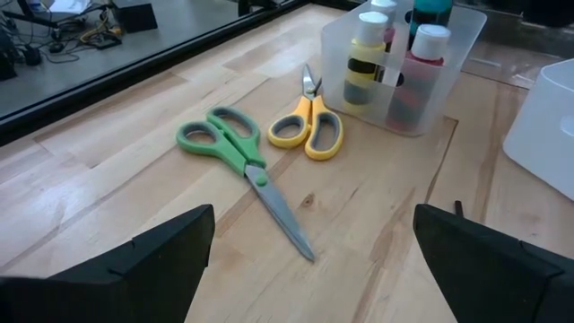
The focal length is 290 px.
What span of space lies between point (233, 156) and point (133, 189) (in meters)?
0.09

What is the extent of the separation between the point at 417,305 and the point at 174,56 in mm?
419

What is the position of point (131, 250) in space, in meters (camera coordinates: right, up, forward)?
(-0.037, -0.020, 0.068)

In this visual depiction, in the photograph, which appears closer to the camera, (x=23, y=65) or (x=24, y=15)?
(x=23, y=65)

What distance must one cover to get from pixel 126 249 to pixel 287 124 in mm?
257

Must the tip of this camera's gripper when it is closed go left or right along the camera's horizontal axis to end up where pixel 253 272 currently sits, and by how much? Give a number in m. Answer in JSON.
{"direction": "left", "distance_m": 0.035}

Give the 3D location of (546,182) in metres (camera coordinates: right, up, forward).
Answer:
(0.237, -0.017, 0.265)

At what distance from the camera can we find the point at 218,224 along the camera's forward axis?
8.98 inches

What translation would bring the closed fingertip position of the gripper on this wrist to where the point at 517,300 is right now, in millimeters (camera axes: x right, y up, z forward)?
(42, -12, -44)

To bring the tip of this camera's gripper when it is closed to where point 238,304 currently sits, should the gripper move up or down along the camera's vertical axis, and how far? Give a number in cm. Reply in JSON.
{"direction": "down", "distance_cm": 7.1}

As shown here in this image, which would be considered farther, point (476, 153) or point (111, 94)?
point (111, 94)

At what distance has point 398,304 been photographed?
0.617 ft

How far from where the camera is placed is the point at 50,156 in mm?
276

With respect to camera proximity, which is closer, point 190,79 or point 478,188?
point 478,188

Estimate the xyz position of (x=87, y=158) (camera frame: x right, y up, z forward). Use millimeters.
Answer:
(-194, 6, 276)

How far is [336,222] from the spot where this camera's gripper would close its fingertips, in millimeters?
129

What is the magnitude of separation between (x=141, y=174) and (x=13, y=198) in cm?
9.9

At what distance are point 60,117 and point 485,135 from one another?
470 millimetres

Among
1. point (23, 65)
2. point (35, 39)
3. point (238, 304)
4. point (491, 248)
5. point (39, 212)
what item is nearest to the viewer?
point (491, 248)

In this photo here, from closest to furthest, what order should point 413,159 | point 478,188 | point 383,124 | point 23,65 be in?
1. point 478,188
2. point 413,159
3. point 383,124
4. point 23,65

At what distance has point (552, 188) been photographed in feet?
0.86

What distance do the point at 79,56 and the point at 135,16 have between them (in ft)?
2.50

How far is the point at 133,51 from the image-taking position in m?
2.61

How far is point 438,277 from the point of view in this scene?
0.09 meters

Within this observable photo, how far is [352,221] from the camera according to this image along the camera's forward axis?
23.4 cm

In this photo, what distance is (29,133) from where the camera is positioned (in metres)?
0.30

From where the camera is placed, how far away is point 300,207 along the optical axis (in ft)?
0.79
